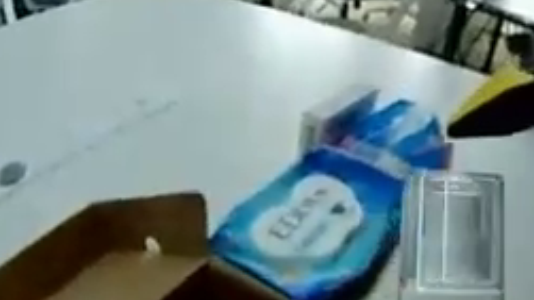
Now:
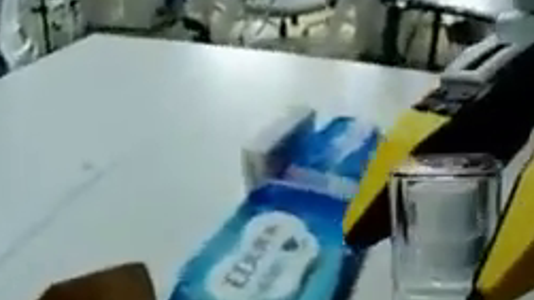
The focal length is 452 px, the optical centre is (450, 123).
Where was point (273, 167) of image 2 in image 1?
[331, 134]
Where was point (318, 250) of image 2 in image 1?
[362, 218]
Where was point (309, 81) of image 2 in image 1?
[372, 62]
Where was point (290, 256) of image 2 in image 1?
[336, 219]
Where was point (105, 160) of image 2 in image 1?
[161, 99]
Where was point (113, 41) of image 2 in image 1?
out of view
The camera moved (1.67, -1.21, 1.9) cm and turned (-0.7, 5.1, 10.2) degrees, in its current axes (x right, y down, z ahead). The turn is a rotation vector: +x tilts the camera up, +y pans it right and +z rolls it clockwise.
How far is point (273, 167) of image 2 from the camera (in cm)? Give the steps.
Match in image 1: (331, 134)
Lens distortion: too large to triangulate
Estimated depth ≈ 43.1 cm
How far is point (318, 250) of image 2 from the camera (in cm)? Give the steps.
Match in image 1: (362, 218)
Lens distortion: too large to triangulate
Estimated depth ≈ 35.0 cm
